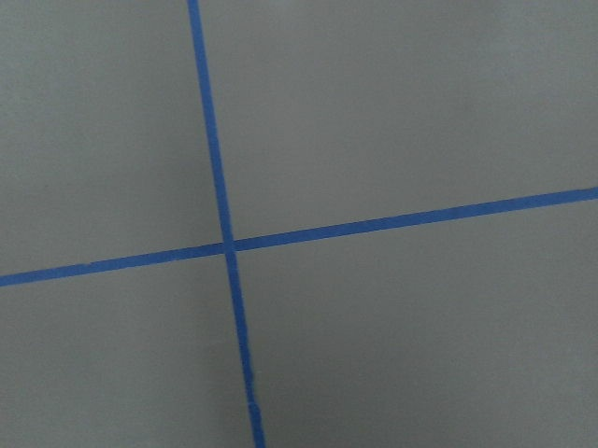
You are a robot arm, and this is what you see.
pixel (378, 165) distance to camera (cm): 37.7
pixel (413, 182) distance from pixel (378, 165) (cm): 3.3
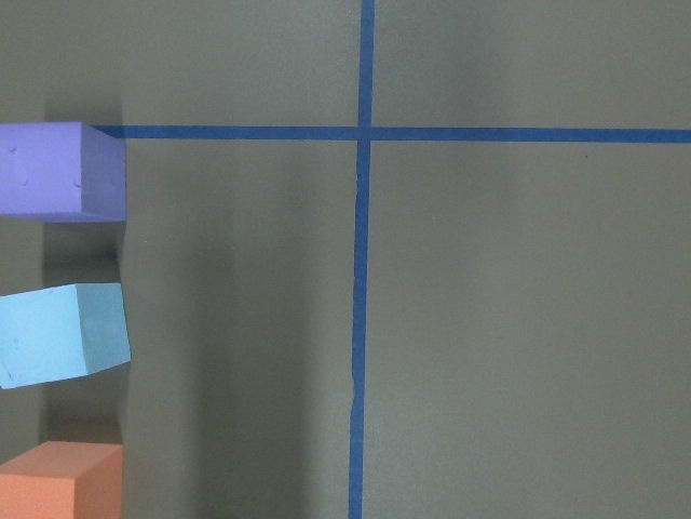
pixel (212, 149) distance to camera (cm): 38.5
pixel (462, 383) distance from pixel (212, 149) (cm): 26.1
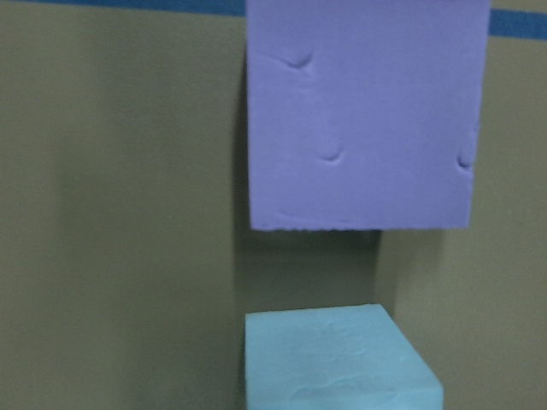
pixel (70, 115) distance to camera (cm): 15.5
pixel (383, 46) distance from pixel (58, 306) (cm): 16.5
